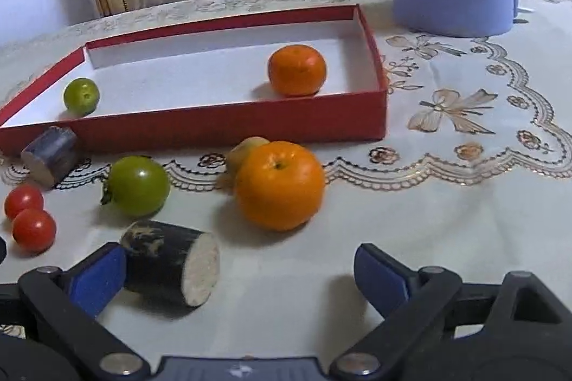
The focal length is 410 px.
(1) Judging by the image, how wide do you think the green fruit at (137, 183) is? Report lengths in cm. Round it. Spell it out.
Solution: three centimetres
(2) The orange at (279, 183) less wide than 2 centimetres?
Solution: no
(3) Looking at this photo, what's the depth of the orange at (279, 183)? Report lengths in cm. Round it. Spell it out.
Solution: eighteen centimetres
